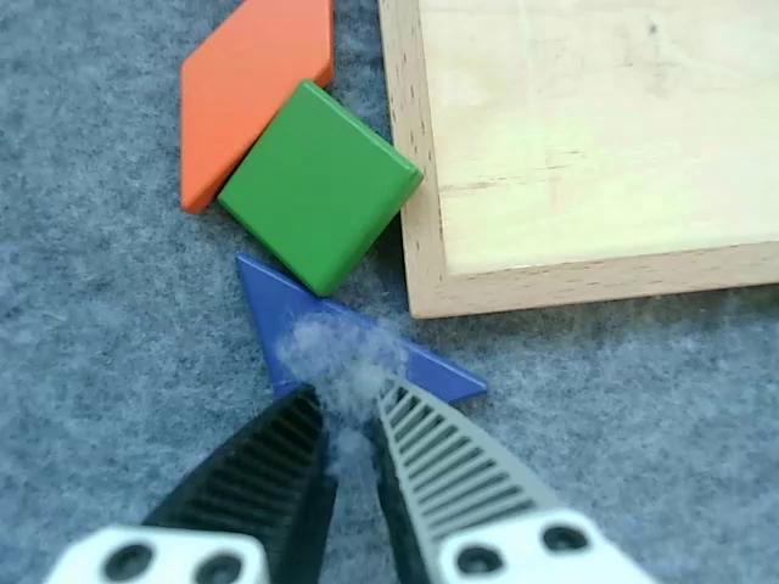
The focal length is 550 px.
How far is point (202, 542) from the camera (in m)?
0.067
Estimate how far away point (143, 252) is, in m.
0.133
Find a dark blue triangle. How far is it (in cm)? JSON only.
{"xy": [293, 330], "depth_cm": 12.3}
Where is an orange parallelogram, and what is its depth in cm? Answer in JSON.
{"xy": [250, 85], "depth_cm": 12.6}
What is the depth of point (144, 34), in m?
0.137
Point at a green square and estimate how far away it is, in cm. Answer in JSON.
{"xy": [319, 183], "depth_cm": 11.9}
